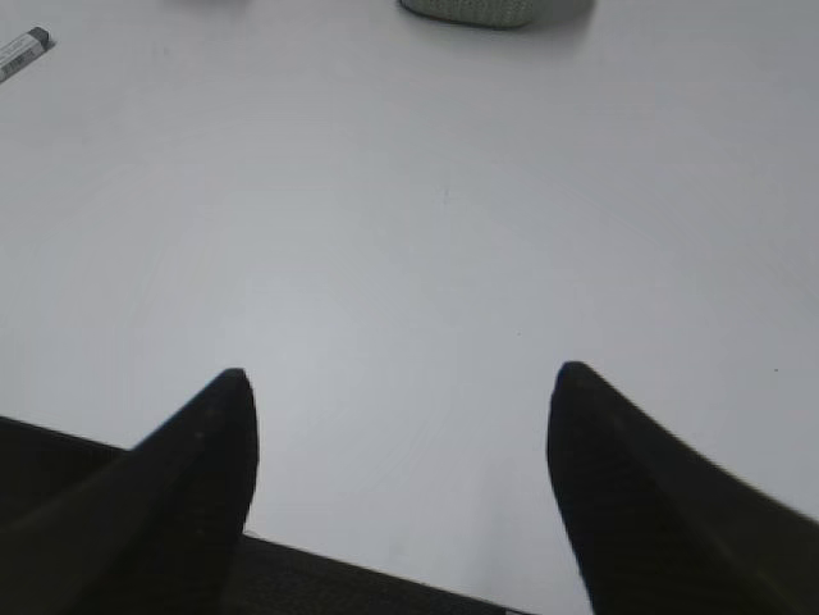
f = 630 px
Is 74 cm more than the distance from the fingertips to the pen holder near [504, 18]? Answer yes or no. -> yes
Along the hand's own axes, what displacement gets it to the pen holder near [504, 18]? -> 8.4 cm to the right, 5.8 cm up, 42.0 cm forward
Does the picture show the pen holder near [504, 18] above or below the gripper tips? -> above
